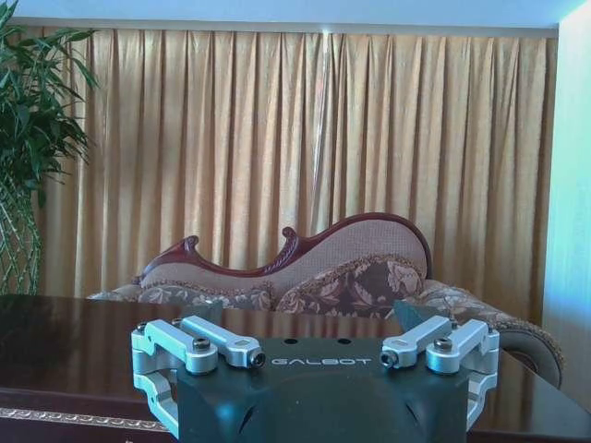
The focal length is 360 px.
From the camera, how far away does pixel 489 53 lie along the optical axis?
8.258ft

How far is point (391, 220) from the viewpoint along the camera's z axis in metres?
2.015

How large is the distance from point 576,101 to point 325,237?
1.542m

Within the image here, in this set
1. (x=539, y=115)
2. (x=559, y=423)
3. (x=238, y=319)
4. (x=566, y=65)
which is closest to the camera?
(x=559, y=423)

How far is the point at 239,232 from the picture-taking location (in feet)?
8.515

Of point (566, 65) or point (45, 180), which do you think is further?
point (45, 180)

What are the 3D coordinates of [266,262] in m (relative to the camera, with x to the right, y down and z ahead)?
(-0.181, 0.279, 2.600)

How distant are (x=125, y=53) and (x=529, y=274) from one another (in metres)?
3.307

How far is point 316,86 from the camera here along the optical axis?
2560 mm

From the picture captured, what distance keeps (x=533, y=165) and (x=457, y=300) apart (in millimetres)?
1577

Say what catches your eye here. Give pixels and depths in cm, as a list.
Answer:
- tabletop [83,341]: 64.5 cm

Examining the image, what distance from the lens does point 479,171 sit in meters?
2.541

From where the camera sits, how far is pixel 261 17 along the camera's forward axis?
2236 mm

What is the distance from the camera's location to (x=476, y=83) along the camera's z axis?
8.312 ft

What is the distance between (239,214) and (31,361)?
80.81 inches

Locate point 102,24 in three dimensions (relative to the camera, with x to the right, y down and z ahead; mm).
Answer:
(-1306, -1383, 2478)

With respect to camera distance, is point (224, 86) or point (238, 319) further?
point (224, 86)

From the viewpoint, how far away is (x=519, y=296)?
8.289 ft
